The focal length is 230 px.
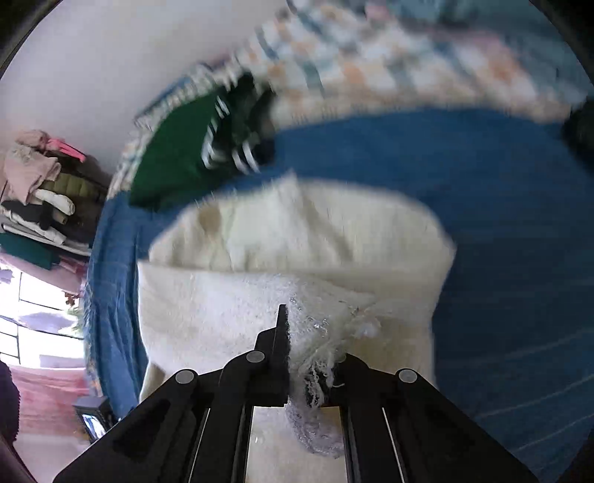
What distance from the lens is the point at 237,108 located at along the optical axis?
0.741 ft

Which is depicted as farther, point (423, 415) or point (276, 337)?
point (276, 337)

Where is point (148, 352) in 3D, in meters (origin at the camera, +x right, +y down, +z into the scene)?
(-0.141, 0.098, 0.162)

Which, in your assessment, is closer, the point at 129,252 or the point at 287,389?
the point at 287,389

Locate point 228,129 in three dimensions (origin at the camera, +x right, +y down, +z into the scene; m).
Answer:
(-0.077, -0.130, 0.218)

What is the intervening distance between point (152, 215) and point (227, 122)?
0.161 m

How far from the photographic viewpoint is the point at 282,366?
0.246 ft

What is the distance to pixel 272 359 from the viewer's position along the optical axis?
7.9 cm

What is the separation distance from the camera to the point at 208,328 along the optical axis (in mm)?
146

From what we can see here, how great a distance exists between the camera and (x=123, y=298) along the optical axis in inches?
9.29

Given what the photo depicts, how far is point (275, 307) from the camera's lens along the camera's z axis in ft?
0.407

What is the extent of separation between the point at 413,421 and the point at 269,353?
5.9cm

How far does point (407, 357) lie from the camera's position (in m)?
0.102

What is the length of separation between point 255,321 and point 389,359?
0.263 ft

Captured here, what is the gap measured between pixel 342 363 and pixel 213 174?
0.689 feet

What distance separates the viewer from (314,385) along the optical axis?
0.072m

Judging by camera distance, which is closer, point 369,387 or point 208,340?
point 369,387
